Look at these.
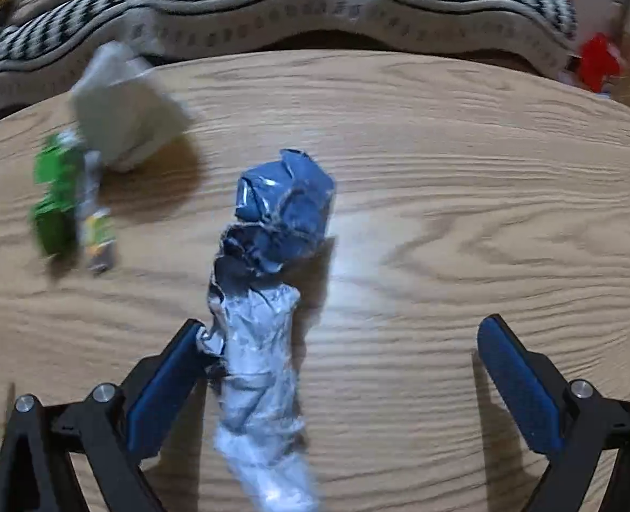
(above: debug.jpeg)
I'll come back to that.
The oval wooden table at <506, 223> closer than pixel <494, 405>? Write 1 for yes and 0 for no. 0
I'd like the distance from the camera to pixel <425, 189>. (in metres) roughly 0.155 m
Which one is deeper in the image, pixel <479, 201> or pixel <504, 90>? pixel <504, 90>
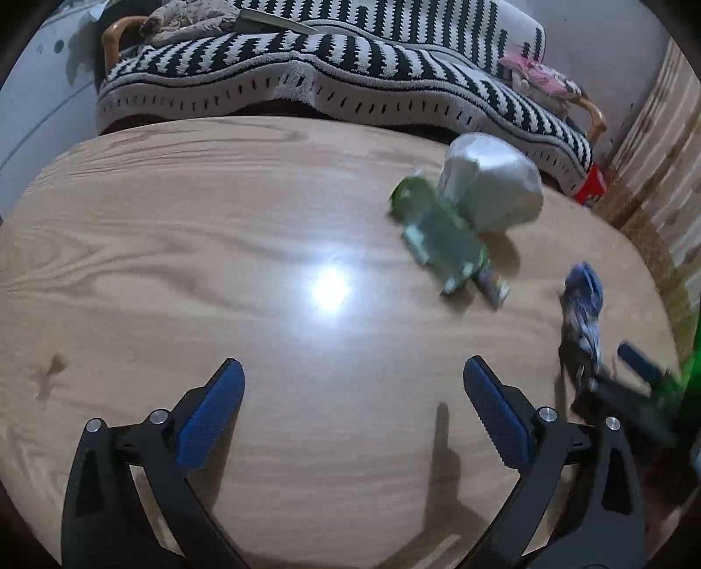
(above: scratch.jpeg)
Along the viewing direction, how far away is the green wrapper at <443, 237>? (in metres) roughly 0.163 m
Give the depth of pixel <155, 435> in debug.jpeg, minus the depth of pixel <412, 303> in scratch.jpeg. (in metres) -0.082 m
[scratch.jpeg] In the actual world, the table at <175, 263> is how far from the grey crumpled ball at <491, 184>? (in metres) roughly 0.204 m
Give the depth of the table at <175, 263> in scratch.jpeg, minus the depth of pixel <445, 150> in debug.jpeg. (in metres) -0.036 m
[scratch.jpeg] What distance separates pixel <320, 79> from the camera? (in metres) roughly 0.460 m
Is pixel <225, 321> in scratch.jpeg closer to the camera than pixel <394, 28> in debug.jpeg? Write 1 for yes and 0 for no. 1
